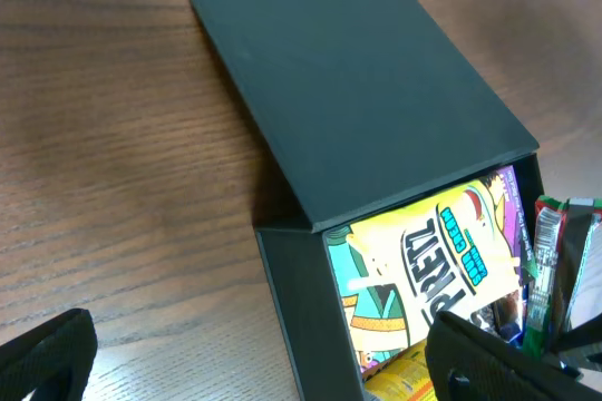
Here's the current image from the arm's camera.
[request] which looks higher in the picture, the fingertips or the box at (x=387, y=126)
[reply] the box at (x=387, y=126)
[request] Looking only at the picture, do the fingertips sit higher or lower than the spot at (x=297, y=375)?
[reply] higher
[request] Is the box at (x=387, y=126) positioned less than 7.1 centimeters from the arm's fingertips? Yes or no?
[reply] no
